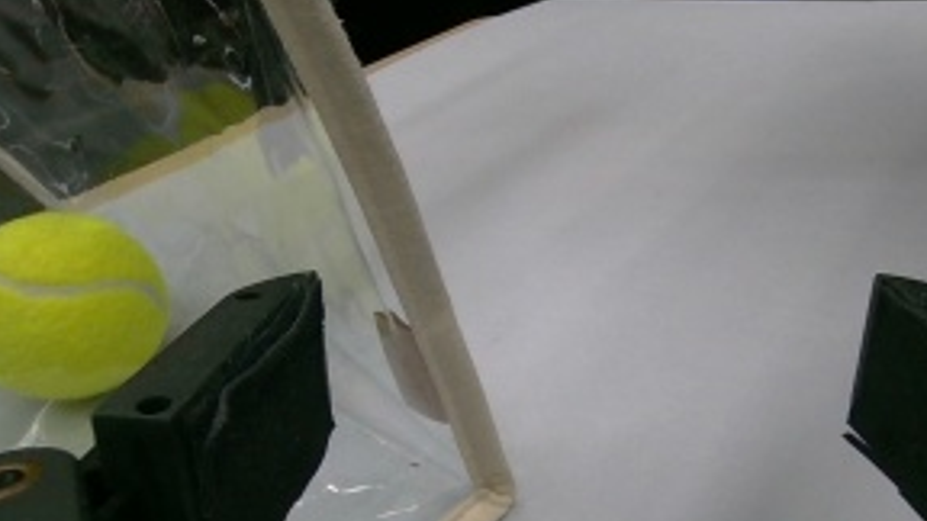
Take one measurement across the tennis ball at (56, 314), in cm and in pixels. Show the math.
Physical size ≈ 6.1 cm
Endpoints: (56, 213), (56, 397)
Size in the image = 397 - 213 = 184 px
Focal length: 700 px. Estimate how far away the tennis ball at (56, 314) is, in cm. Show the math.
Distance = focal length × physical size / size in the image = 700 × 6.1 / 184 = 23.2 cm
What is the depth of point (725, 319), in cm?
24.8
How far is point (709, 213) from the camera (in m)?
0.308
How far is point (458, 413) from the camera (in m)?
0.178
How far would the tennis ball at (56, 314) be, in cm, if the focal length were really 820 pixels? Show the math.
Distance = focal length × physical size / size in the image = 820 × 6.1 / 184 = 27.2 cm
